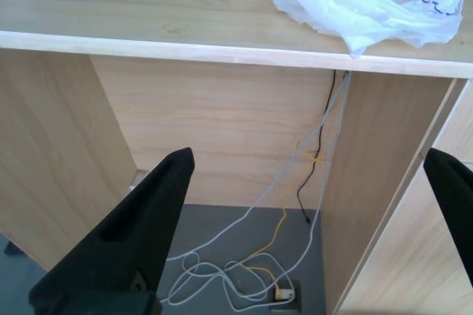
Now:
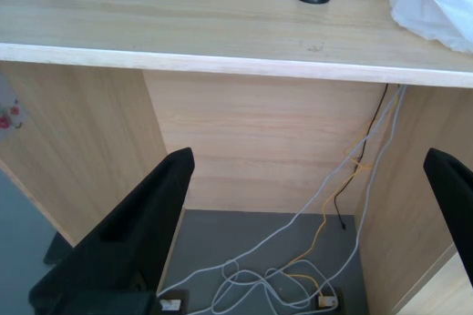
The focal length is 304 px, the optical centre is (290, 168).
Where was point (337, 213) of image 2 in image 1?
[301, 207]
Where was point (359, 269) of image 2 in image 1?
[320, 263]
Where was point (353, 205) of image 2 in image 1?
[315, 199]
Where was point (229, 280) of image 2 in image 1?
[188, 272]
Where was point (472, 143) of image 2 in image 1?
[389, 132]
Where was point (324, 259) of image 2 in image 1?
[285, 252]
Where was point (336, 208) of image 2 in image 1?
[300, 202]
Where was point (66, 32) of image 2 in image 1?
out of view
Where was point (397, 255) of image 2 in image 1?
[343, 247]
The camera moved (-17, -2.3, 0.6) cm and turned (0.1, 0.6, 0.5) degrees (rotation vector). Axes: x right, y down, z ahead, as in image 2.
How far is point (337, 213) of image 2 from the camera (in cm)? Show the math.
In image 1: (301, 207)
Lens distortion: small
Without the rotation = (301, 207) rotated by (-0.1, -0.6, -0.5) degrees = (298, 207)
Parallax in x = 298 - 337 = -39 px
Pixels from centre = 298 - 290 = 8 px
Depth = (focal length · move right - pixels from centre · move ahead) / parallax = (304 · (-17) - 8 · 0.6) / (-39) = (-5168 - 4.8) / (-39) = -5172.8 / (-39) = 132.6 cm
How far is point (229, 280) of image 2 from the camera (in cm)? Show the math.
In image 1: (188, 272)
Lens distortion: small
Without the rotation = (188, 272) rotated by (-0.1, -0.6, -0.5) degrees = (185, 274)
Parallax in x = 185 - 229 = -44 px
Pixels from centre = 185 - 290 = -105 px
Depth = (focal length · move right - pixels from centre · move ahead) / parallax = (304 · (-17) - (-105) · 0.6) / (-44) = (-5168 - (-63)) / (-44) = -5105 / (-44) = 116.0 cm
